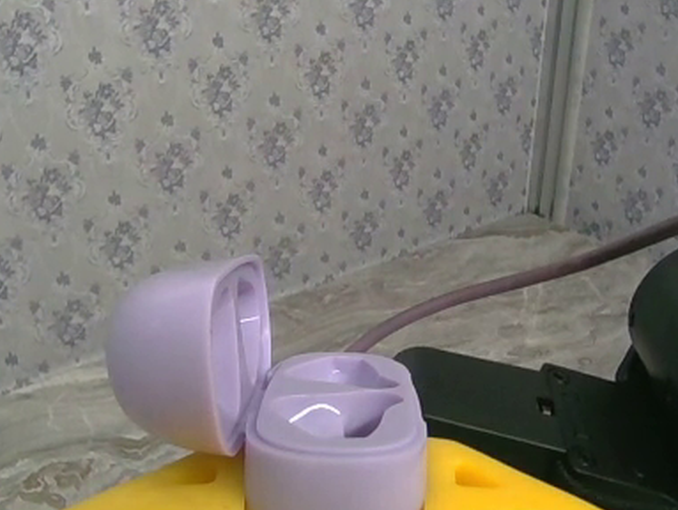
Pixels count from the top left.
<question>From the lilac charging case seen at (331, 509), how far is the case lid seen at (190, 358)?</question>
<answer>21 millimeters.</answer>
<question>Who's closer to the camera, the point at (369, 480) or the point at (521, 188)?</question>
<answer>The point at (369, 480).</answer>
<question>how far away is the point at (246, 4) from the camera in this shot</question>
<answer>642 millimeters.</answer>
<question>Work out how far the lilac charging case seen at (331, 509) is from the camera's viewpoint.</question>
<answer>70 millimeters.</answer>
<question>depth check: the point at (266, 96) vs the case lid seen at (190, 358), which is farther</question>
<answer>The point at (266, 96).</answer>
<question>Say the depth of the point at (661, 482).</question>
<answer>198 millimeters.</answer>
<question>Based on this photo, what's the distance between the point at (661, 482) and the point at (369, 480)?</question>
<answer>160 millimeters.</answer>
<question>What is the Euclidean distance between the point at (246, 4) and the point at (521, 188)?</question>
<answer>508 millimeters.</answer>
